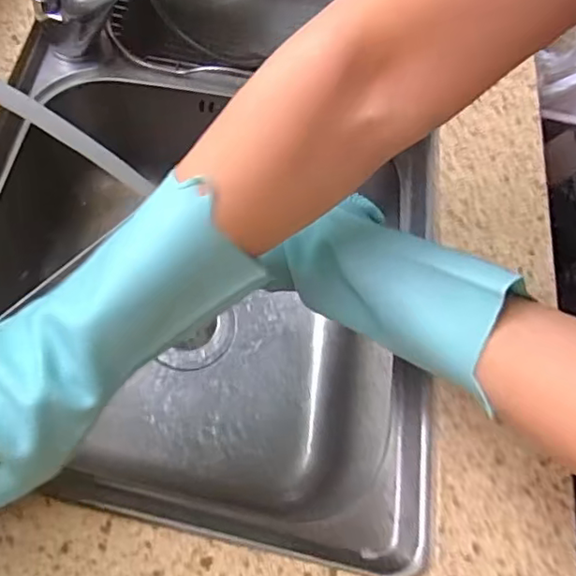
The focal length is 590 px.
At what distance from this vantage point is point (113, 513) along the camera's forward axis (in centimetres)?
41.2

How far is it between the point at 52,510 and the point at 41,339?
5.68 inches

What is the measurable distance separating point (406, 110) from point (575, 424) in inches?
6.23

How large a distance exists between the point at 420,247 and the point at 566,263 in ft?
0.869

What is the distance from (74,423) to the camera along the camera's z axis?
33.1 centimetres

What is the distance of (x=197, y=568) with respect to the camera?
0.403 meters

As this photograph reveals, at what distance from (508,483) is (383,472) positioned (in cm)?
8.0

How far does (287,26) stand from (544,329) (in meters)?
0.583

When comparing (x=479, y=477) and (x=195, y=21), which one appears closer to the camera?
(x=479, y=477)

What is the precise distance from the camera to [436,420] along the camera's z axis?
1.541ft

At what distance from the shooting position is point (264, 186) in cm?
29.6

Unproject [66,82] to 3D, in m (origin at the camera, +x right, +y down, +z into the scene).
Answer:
(-0.234, -0.217, 0.559)

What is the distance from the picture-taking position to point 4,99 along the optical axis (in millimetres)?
344

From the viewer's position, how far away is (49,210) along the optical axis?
57.9cm

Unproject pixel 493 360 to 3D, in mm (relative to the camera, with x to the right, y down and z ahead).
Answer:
(96, 31, 332)

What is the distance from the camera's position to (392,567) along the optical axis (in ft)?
1.465

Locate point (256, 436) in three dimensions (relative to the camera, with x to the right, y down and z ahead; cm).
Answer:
(-4.4, 15.0, 65.4)

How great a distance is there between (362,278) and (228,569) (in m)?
0.205

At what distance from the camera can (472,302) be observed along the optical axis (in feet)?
1.119
